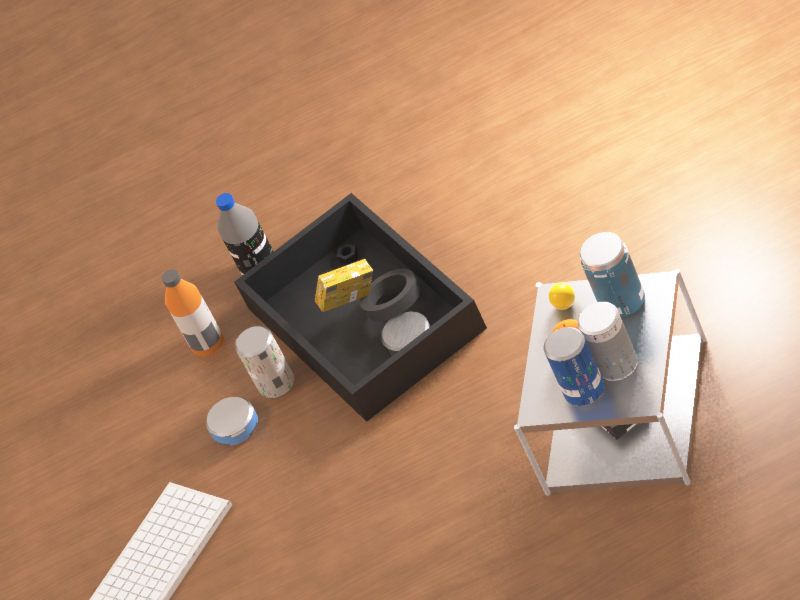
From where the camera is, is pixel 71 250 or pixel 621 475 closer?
pixel 621 475

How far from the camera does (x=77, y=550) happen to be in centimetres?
547.9

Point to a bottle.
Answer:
(191, 315)

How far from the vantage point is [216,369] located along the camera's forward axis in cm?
564.7

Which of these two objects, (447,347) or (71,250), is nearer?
(447,347)

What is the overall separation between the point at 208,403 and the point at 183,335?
136mm

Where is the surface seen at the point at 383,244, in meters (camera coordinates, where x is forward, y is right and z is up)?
(5.701, -0.029, 0.097)

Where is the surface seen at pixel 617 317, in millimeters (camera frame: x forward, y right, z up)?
(5031, 334, -27)

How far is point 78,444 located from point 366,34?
3.260 ft

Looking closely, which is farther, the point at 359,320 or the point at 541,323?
the point at 359,320

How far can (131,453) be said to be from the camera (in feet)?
18.317

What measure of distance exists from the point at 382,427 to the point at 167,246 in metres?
0.664

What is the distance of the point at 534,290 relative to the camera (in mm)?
5531

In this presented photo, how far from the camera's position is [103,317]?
5.818 m

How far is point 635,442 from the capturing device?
5228mm

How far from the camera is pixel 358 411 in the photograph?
546.1 centimetres

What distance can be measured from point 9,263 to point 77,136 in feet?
1.022

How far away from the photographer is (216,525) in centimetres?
540.8
